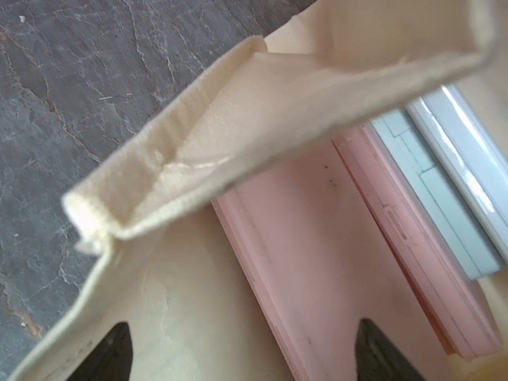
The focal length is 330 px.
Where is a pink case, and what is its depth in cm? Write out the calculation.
Location: (454, 298)
Endpoints: (396, 257), (436, 232)
Span in the image = sqrt((436 - 396)^2 + (257 - 232)^2) = 47 px
True span: about 3.4 cm
Depth = focal length * true span / span in the image = 330 * 3.4 / 47 = 23.9 cm
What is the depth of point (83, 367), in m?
0.07
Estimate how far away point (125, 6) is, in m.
0.30
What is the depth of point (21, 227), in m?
0.22
